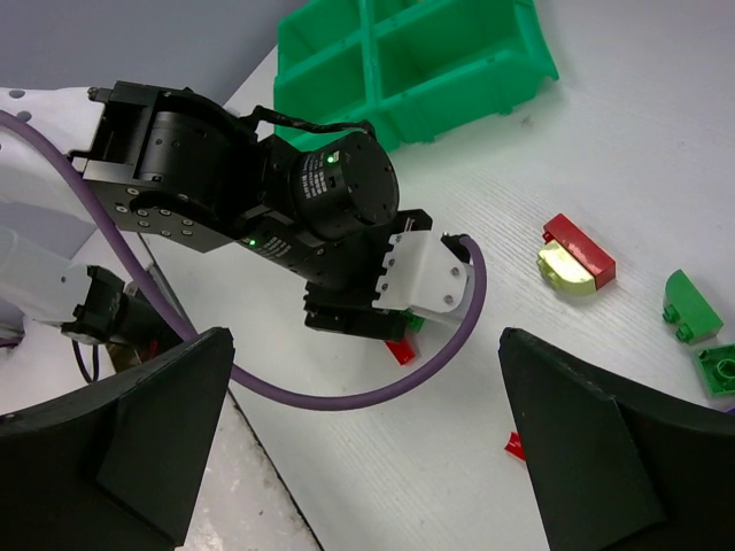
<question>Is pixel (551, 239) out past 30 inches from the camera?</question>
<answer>no</answer>
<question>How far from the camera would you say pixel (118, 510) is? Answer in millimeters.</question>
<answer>83 millimeters</answer>
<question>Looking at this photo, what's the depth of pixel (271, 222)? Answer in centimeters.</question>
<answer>27.3 centimeters</answer>
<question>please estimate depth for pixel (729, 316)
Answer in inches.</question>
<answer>13.0 inches</answer>
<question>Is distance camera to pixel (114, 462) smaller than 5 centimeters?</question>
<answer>no</answer>
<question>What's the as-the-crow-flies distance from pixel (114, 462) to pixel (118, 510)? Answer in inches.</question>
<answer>0.4 inches</answer>
